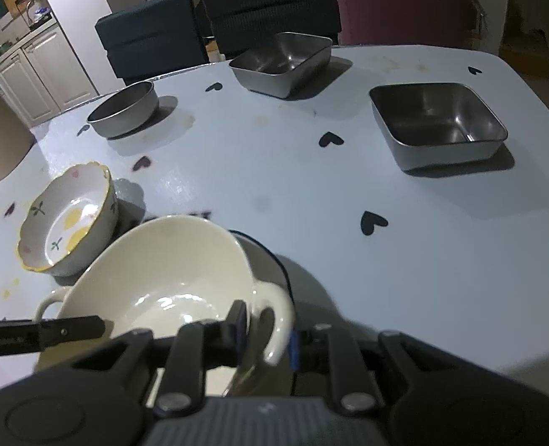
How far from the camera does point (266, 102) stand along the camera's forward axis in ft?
1.297

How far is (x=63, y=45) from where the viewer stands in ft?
5.512

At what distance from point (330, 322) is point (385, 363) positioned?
5.91 inches

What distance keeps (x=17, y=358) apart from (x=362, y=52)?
2.147 ft

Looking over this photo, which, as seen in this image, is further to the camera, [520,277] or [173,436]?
[520,277]

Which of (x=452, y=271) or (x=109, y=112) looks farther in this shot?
(x=109, y=112)

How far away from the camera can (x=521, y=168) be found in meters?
0.267

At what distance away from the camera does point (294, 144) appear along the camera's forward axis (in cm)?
33.7

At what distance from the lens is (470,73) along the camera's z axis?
1.255 ft

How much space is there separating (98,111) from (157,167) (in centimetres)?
18.2

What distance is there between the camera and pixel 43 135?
52.7 centimetres

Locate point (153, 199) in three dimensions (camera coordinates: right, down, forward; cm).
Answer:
(-13.4, -2.8, 32.9)

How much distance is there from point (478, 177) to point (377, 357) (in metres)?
0.277

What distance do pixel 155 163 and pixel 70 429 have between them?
36.3 centimetres

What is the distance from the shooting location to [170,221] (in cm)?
19.6

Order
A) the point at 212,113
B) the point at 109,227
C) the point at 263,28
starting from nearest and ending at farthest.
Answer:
the point at 109,227
the point at 212,113
the point at 263,28

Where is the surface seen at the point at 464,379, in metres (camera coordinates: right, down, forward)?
(0.045, 0.036, 0.056)

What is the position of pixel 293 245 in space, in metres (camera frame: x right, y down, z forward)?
(0.016, 0.019, 0.264)

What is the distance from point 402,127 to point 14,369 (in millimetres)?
529

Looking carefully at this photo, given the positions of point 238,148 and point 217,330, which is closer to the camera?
point 217,330

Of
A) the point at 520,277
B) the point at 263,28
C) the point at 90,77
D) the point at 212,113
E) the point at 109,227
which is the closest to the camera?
the point at 520,277

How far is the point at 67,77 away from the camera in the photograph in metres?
1.930

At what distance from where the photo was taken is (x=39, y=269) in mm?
244
